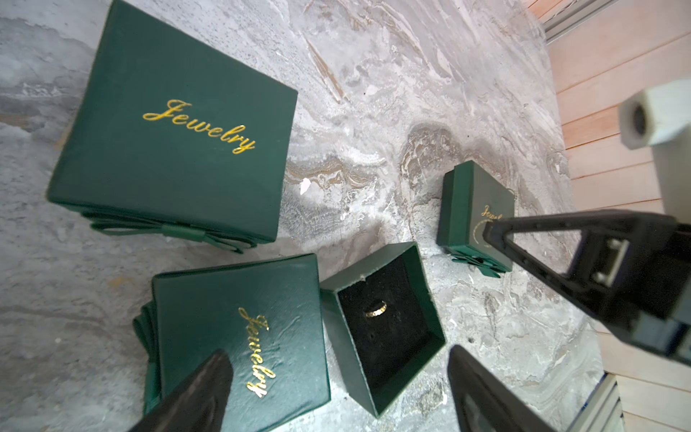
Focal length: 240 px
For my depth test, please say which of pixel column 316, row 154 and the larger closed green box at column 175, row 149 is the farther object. pixel column 316, row 154
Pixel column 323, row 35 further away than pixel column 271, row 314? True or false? true
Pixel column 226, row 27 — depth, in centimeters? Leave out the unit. 16.1
